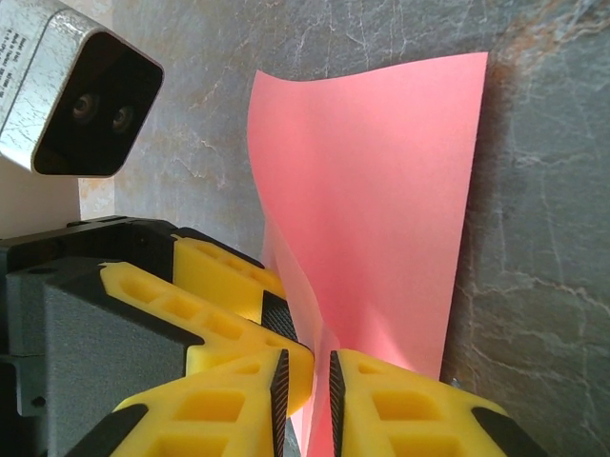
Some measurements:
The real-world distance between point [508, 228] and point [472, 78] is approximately 34 millimeters.
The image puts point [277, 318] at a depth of 138 millimeters.
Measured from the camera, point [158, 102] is 304 millimeters away.
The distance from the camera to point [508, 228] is 78 millimeters.
